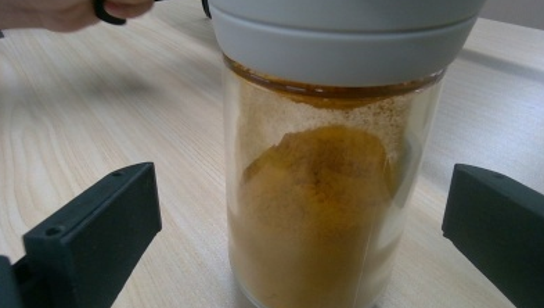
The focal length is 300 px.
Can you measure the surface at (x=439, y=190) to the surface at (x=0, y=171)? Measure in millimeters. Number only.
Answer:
296
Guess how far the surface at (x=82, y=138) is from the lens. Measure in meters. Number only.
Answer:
0.235
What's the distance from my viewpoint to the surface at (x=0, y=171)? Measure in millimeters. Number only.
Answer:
211
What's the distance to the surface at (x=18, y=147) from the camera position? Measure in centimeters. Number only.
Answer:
23.1
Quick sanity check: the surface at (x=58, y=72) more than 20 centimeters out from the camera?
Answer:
Yes
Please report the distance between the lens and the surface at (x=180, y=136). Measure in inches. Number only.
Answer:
9.2
